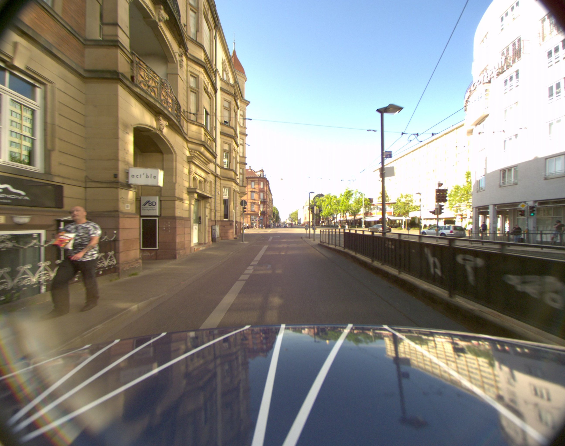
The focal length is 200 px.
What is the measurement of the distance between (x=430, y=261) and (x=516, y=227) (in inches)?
1064

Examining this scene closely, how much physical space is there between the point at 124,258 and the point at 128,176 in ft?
7.63

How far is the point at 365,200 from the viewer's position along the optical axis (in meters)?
63.3

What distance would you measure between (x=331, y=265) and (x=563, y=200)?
19.3 meters

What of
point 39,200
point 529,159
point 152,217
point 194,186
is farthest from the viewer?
point 529,159

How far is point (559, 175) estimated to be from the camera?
566 inches

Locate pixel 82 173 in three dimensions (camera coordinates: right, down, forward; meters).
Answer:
(-5.50, -1.43, 5.42)

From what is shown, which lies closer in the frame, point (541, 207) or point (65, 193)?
point (65, 193)

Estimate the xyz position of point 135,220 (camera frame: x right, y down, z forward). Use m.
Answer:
(-4.56, -0.15, 6.11)

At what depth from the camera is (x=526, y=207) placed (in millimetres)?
15908

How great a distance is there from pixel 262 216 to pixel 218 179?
159ft

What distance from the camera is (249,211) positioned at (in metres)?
64.7

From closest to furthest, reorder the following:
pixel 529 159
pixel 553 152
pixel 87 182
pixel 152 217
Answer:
pixel 87 182
pixel 152 217
pixel 553 152
pixel 529 159

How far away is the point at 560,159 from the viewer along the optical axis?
14403mm

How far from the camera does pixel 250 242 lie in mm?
17952

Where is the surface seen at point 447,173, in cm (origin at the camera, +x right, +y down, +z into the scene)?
(6348, -1990, 7695)

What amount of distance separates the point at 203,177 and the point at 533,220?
25.1m

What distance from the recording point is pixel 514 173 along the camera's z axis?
689 inches

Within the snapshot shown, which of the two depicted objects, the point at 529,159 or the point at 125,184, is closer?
the point at 125,184

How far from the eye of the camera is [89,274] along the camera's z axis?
3.37m

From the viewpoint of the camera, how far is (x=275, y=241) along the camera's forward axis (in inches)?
710

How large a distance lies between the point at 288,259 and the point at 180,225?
16.9 ft

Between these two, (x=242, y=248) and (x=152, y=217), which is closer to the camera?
(x=152, y=217)
